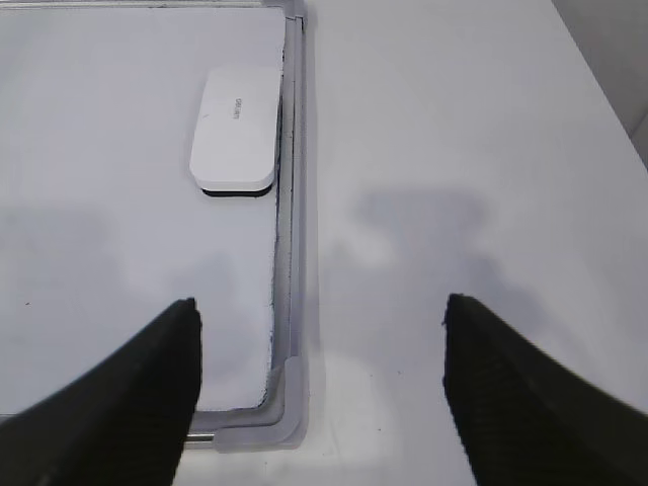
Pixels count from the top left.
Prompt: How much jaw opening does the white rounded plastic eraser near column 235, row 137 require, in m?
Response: 0.059 m

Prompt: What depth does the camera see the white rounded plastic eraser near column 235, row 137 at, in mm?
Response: The camera is 368 mm from the white rounded plastic eraser near column 235, row 137.

